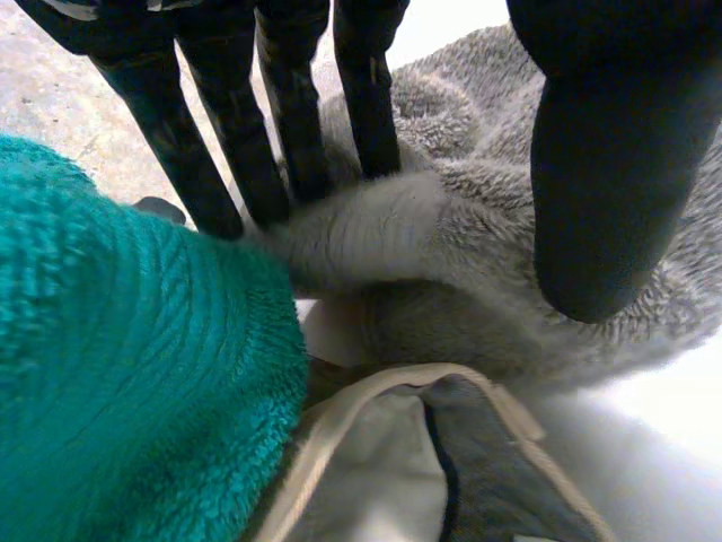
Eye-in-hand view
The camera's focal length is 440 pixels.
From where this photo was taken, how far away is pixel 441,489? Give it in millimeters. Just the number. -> 122
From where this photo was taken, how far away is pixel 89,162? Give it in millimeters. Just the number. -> 496
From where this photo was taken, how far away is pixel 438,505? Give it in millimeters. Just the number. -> 121
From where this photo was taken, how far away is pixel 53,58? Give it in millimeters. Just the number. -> 467
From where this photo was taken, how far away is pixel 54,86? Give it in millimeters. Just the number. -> 470
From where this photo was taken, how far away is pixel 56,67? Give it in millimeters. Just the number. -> 469
